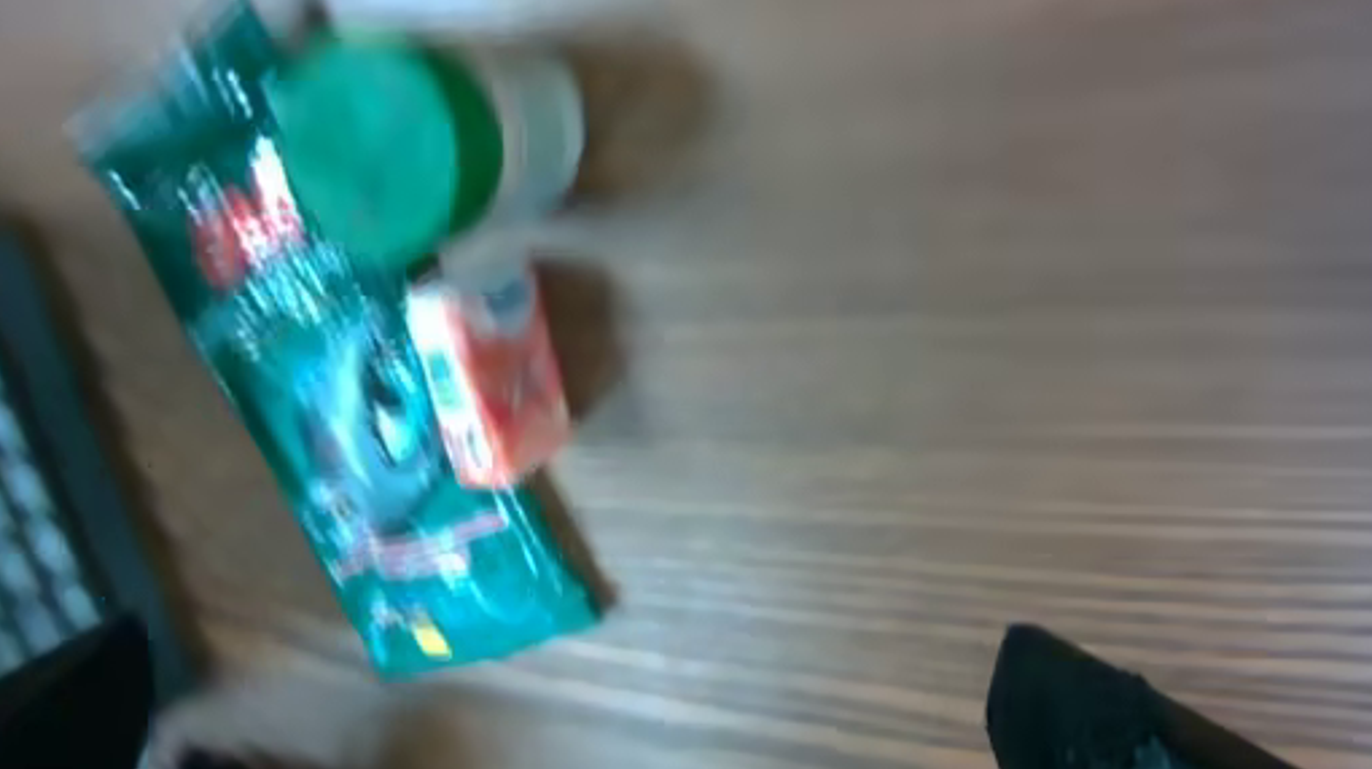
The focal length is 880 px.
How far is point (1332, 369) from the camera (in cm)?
23.1
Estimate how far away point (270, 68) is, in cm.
34.0
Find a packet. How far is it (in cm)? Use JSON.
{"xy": [455, 587], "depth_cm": 37.8}
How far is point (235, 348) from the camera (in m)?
0.392
